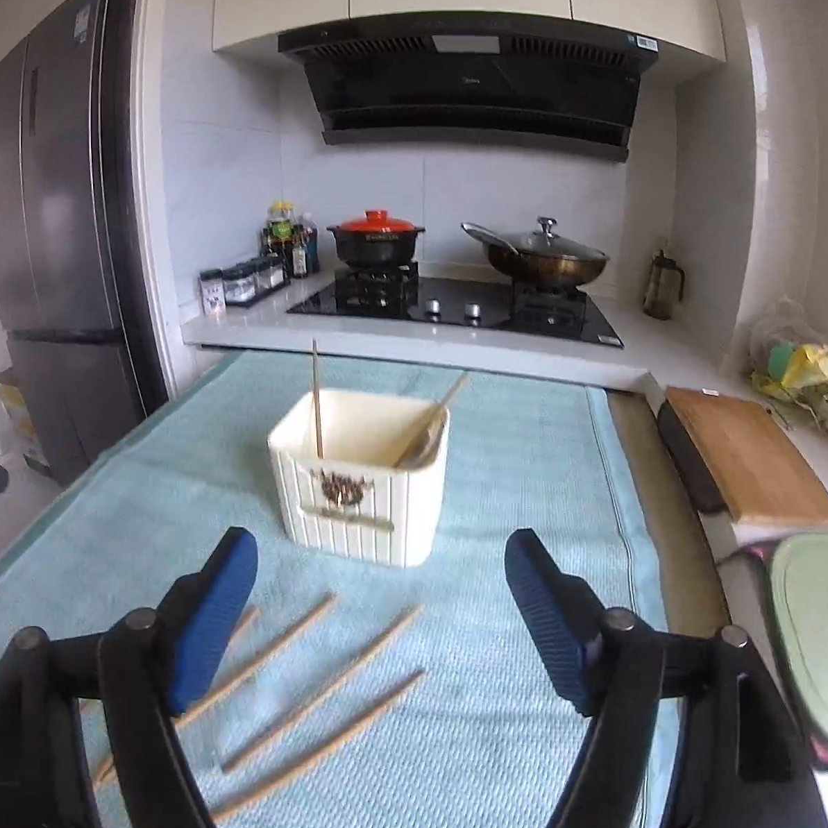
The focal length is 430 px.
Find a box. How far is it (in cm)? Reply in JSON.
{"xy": [349, 505], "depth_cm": 38.9}
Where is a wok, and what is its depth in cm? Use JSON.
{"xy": [545, 261], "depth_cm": 82.1}
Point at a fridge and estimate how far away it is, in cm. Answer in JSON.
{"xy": [60, 261], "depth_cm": 89.4}
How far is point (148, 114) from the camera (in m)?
0.644
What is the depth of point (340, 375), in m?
0.792
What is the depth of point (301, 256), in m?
1.259
